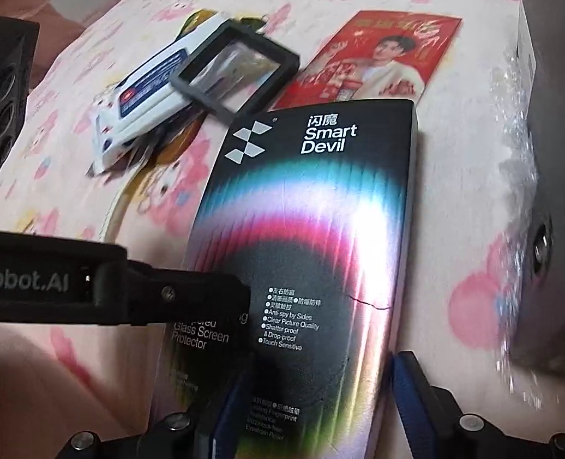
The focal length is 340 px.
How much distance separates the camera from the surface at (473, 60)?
around 17.3 cm
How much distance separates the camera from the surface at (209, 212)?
around 16.5 cm
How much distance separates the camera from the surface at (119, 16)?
around 63.1 cm
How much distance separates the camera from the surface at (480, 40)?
around 18.2 cm
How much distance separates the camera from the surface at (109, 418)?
around 15.7 cm
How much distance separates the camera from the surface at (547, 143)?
around 9.4 cm
